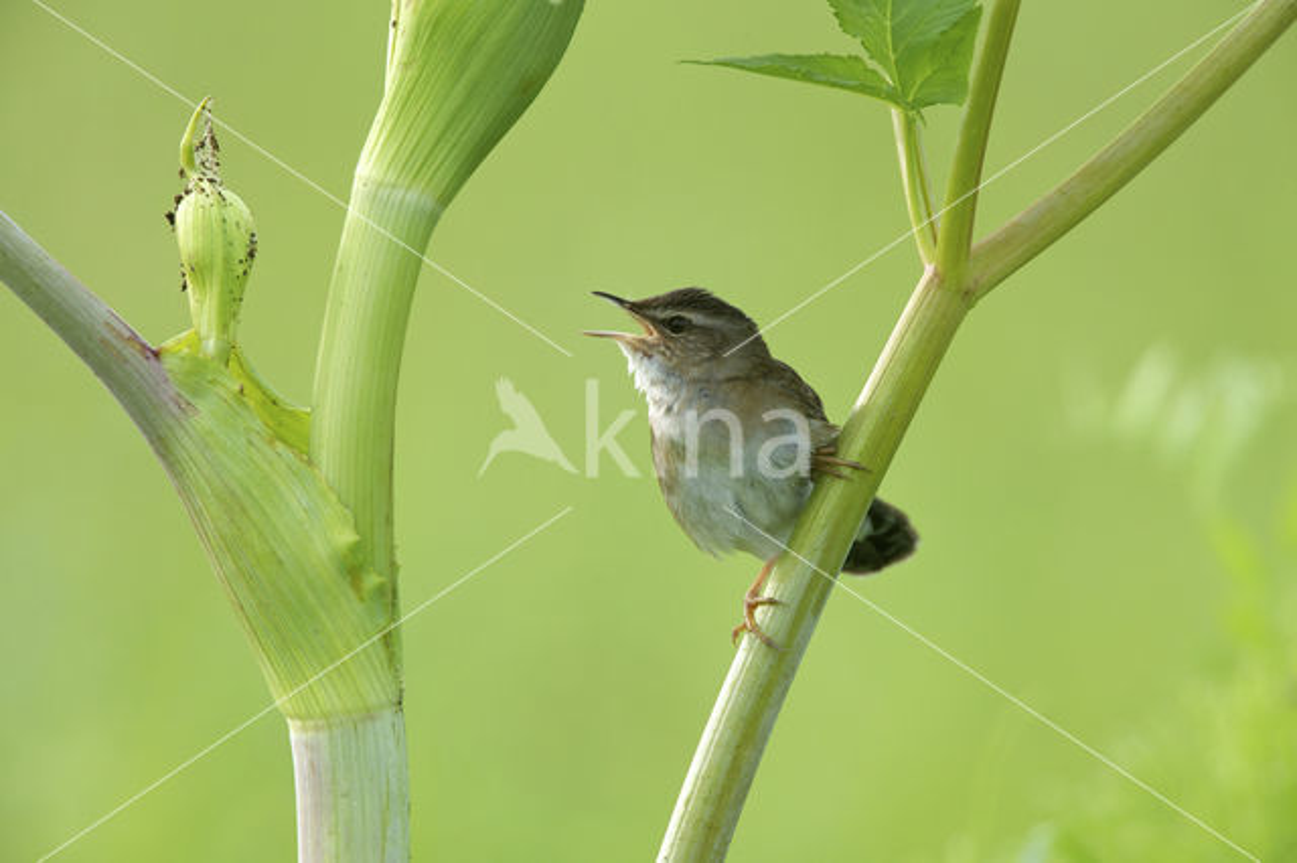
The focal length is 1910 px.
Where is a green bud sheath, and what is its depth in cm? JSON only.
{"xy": [211, 242], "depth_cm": 58.8}
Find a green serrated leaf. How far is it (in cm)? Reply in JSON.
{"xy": [815, 71], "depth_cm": 58.9}
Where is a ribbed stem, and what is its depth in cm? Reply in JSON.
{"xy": [367, 355], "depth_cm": 57.2}
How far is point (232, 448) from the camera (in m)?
0.58
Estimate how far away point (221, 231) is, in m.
0.59
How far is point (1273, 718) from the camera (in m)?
0.74
